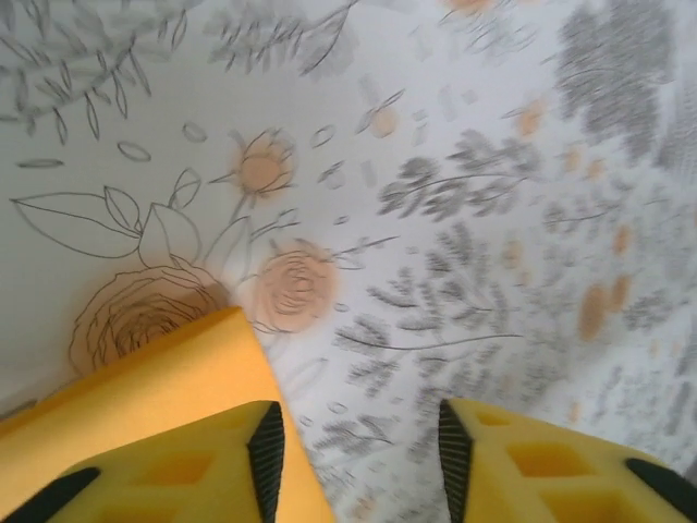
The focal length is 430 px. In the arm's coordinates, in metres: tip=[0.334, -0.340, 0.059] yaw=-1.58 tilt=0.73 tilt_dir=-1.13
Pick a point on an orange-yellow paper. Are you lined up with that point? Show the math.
Orange-yellow paper: pixel (207, 369)
Spot straight below the gripper: (266, 358)
Offset right in the image ≈ -0.018 m
Offset up in the image ≈ 0.002 m
Image right, in the arm's axes = (cos(yaw), sin(yaw)) = (cos(-1.58), sin(-1.58)) = (-0.009, -1.000)
Image up, in the arm's axes = (-sin(yaw), cos(yaw)) = (1.000, -0.009)
Move = offset right * image right + offset up * image up = -0.018 * (-0.009, -1.000) + 0.002 * (1.000, -0.009) = (0.002, 0.018) m
Target = tip + move = (0.334, -0.340) + (0.002, 0.018) = (0.336, -0.322) m
Length of the move = sqrt(0.002^2 + 0.018^2) = 0.018 m
Lined up (within 0.02 m)? 0.018 < 0.02, so yes
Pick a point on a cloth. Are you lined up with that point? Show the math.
Cloth: pixel (437, 195)
Spot straight below the gripper: (266, 358)
Offset right in the image ≈ 0.078 m
Offset up in the image ≈ 0.047 m
Image right, in the arm's axes = (cos(yaw), sin(yaw)) = (cos(-1.58), sin(-1.58)) = (-0.009, -1.000)
Image up, in the arm's axes = (-sin(yaw), cos(yaw)) = (1.000, -0.009)
Move = offset right * image right + offset up * image up = 0.078 * (-0.009, -1.000) + 0.047 * (1.000, -0.009) = (0.046, -0.078) m
Target = tip + move = (0.334, -0.340) + (0.046, -0.078) = (0.380, -0.418) m
Length of the move = sqrt(0.046^2 + (-0.078)^2) = 0.091 m
Lined up (within 0.02 m)? 0.091 >= 0.02, so no
